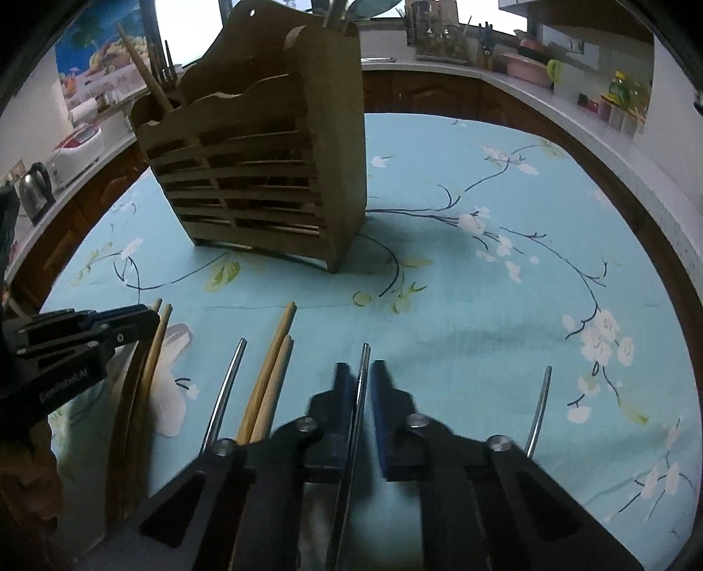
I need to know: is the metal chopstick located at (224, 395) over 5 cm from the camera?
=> Yes
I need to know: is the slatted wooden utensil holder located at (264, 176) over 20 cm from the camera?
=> No
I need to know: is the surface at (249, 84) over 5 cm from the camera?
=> Yes
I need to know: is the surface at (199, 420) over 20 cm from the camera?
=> No
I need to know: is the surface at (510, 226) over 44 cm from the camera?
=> No
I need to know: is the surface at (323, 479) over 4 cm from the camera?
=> Yes
